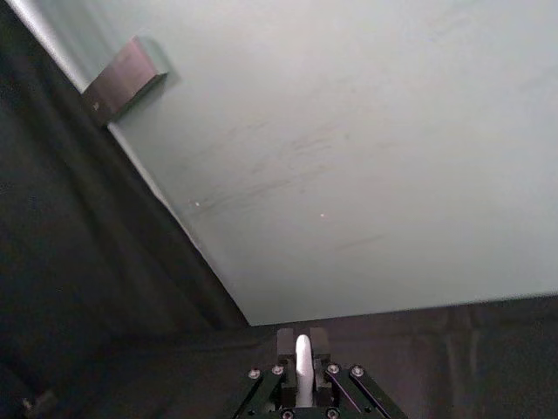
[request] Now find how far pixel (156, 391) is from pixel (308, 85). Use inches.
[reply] 23.7 inches
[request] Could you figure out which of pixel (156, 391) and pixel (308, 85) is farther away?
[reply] Pixel (308, 85)
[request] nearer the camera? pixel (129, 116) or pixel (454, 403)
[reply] Pixel (454, 403)
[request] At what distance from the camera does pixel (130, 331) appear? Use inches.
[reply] 36.6 inches
